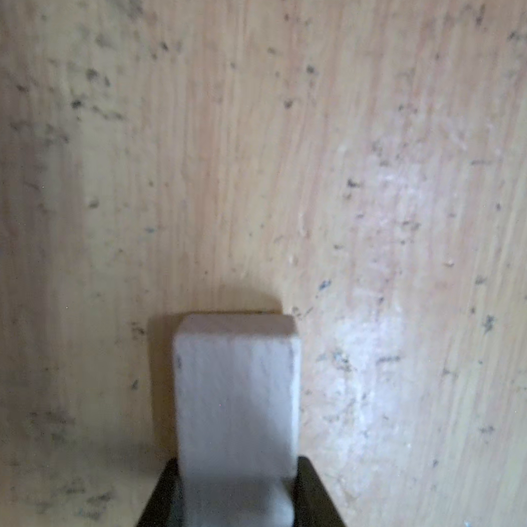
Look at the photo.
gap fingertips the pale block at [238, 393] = 3.4 centimeters
